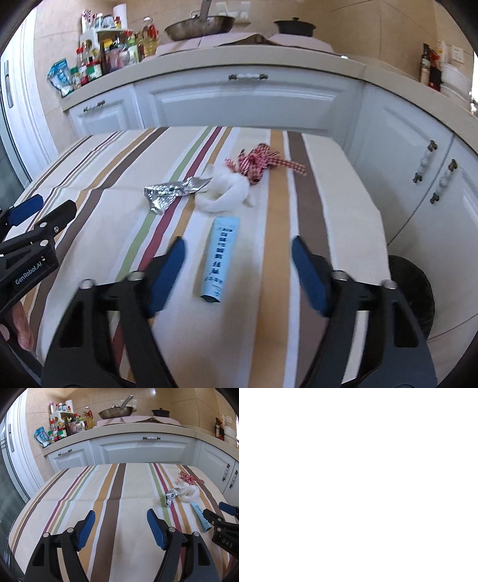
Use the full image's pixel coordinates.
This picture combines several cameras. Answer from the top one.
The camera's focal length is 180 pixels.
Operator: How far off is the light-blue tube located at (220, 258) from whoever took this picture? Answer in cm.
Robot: 13.7
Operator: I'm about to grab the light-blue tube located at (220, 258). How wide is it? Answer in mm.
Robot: 19
